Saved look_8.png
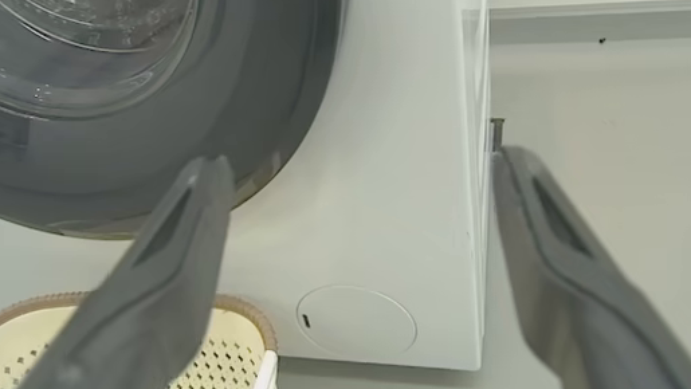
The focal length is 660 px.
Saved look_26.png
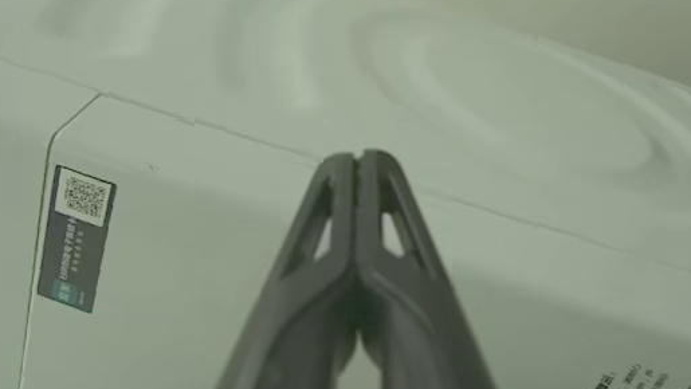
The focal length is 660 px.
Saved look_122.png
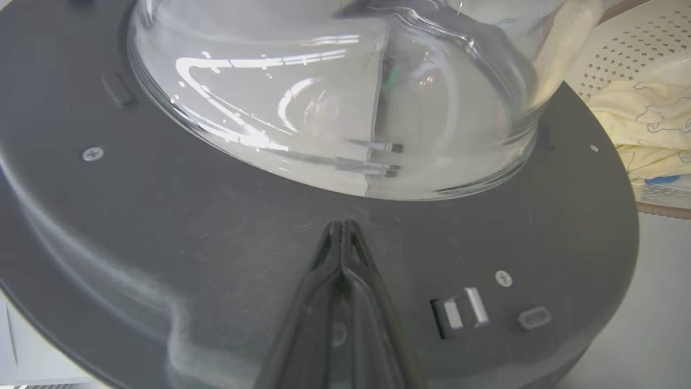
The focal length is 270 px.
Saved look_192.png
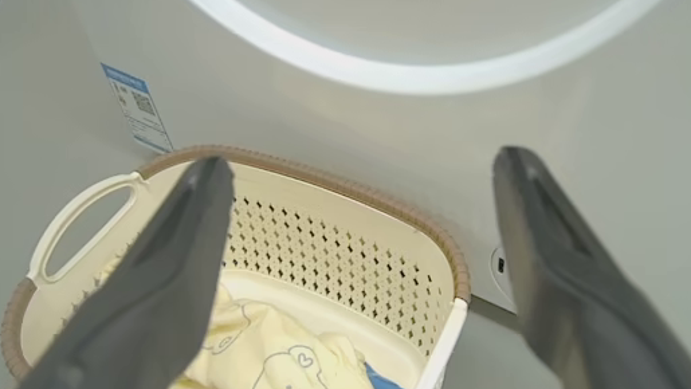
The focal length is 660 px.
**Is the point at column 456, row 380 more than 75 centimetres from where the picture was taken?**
no

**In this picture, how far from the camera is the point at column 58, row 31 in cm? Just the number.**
93.5

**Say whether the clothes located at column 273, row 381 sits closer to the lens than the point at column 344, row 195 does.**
yes

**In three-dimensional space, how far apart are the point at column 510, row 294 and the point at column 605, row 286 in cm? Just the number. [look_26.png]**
4.1

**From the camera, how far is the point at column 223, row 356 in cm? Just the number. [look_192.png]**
44.5

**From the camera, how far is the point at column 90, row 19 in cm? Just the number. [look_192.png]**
59.7

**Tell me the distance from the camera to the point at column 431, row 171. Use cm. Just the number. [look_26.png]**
29.2

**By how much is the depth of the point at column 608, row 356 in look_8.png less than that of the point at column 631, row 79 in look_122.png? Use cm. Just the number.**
26.5

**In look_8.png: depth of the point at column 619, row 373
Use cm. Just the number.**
7.3

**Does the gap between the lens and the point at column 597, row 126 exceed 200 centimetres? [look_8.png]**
no

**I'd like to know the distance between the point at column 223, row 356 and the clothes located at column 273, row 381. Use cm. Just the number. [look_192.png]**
5.3

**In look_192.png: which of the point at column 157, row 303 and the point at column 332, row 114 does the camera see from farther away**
point at column 332, row 114

